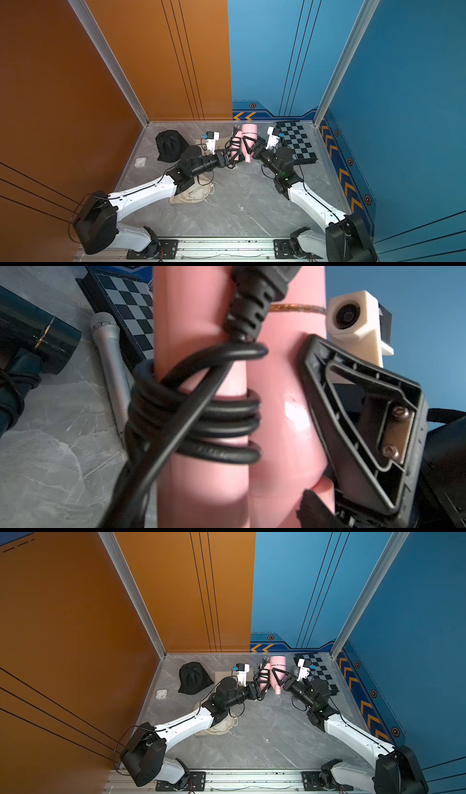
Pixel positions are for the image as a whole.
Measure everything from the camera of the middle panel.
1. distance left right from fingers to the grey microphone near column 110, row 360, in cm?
left 19.1 cm
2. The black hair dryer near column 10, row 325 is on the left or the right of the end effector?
left
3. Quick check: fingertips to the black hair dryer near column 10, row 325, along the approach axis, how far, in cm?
approx. 21.7 cm
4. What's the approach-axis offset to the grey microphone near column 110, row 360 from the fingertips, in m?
approx. 0.316 m
